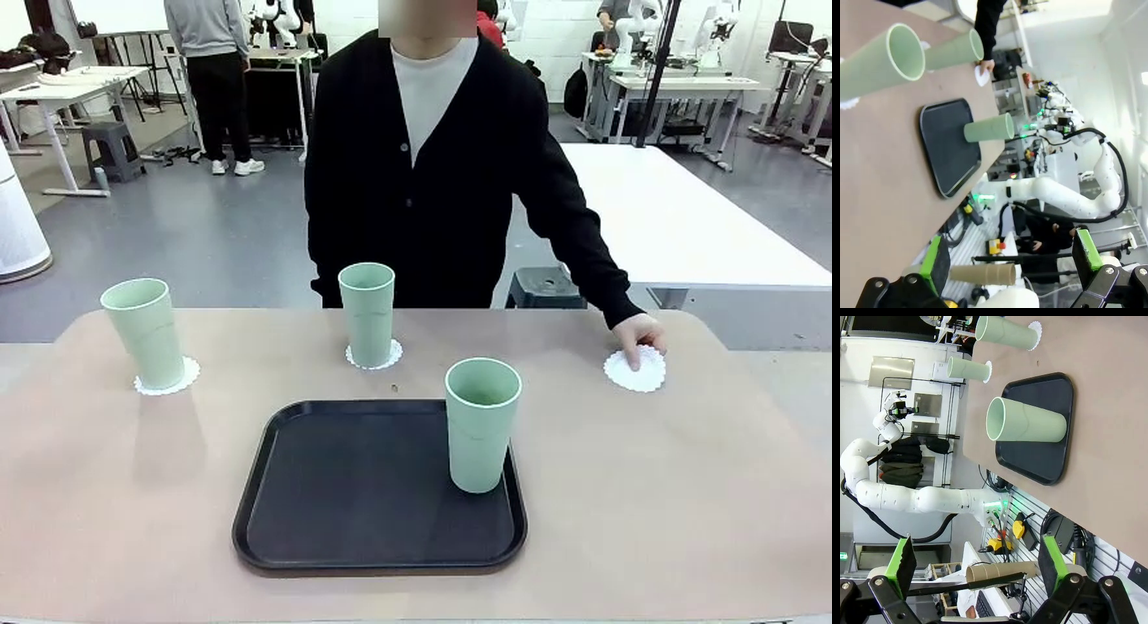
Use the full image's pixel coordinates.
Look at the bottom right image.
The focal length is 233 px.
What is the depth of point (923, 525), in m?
4.356
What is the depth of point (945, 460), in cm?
447.1
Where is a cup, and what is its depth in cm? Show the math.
Position in the image: (1027, 422)
Edges: (1025, 441), (1026, 404)
Size in the image = sqrt((1026 - 1025)**2 + (441 - 404)**2) = 37 px
Real size ~ 7.4 cm
Distance = focal length * real size / size in the image = 233 * 7.4 / 37 = 46.6 cm
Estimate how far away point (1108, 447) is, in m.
0.364
